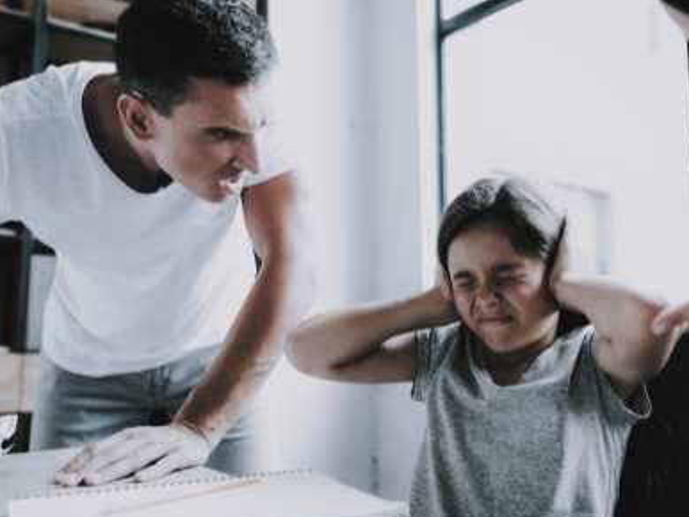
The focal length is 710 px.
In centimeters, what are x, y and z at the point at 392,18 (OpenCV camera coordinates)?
(19, -97, 282)

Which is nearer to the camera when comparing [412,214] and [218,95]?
[218,95]

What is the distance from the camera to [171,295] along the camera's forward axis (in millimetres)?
1435

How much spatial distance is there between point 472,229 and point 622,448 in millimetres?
398

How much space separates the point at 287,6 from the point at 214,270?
1.63m

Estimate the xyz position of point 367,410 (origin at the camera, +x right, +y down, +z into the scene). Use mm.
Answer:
(93, 590, 2792)

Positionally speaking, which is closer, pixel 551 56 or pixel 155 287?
pixel 155 287

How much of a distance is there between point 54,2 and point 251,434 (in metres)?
1.68

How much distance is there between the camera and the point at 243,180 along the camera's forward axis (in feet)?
4.20

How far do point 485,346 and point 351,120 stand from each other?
1.83 metres

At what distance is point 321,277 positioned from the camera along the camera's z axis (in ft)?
8.94

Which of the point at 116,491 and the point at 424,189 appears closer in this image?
the point at 116,491

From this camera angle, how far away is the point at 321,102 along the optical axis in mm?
2802

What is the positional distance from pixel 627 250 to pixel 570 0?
0.85 m

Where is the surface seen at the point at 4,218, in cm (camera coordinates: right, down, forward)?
(-67, -8, 146)

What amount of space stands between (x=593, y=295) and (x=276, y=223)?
1.94 ft

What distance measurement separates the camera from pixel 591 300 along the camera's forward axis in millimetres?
1014

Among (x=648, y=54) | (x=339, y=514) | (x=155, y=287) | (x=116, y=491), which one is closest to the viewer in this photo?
(x=339, y=514)

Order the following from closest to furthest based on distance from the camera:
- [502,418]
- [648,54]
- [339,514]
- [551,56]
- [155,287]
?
[339,514]
[502,418]
[155,287]
[648,54]
[551,56]

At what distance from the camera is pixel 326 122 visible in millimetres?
2806

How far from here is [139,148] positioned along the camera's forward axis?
1.36m

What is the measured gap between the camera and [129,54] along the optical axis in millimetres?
1240

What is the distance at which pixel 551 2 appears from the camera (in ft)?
7.69
